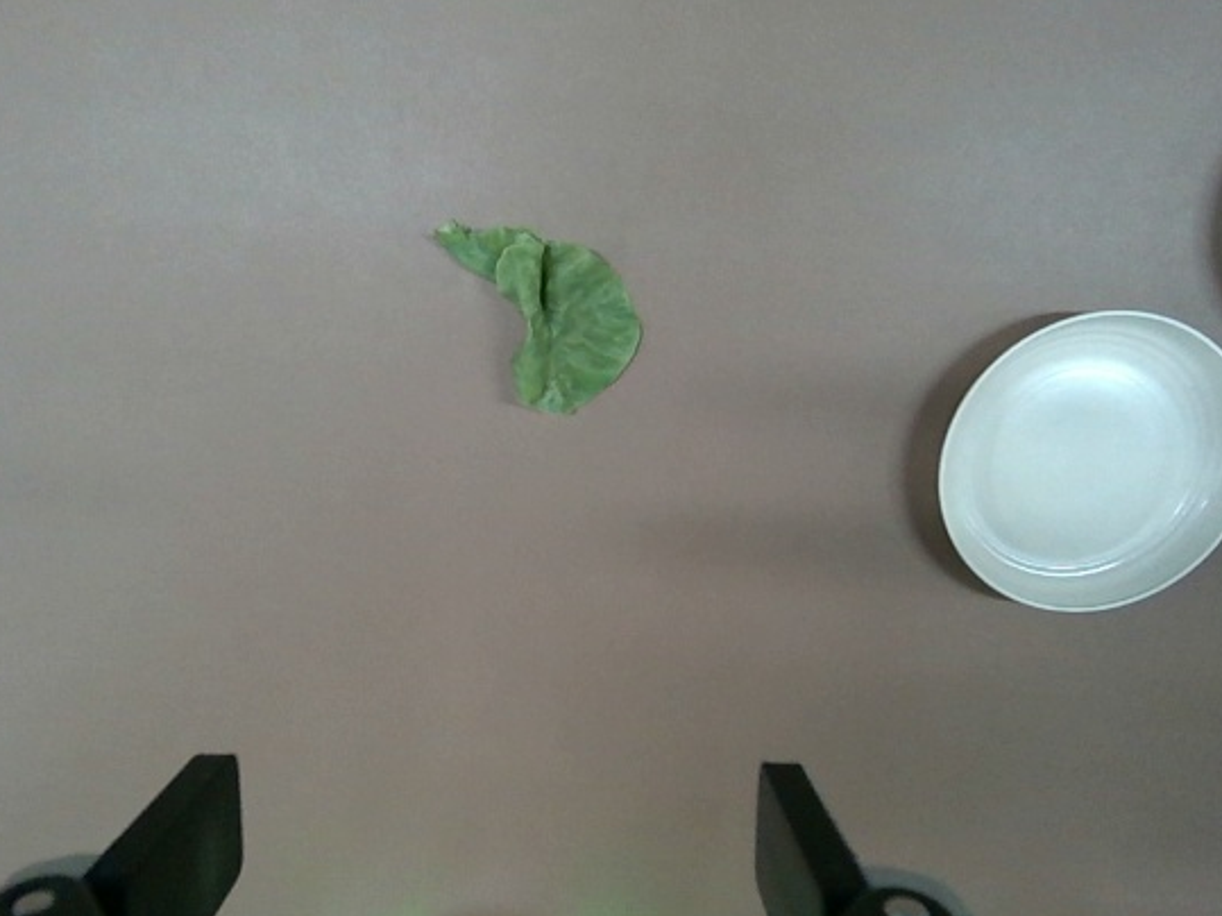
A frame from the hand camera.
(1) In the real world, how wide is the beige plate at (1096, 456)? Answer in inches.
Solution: 7.8 inches or so.
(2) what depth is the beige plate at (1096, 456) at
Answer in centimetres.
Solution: Looks like 57.0 centimetres.
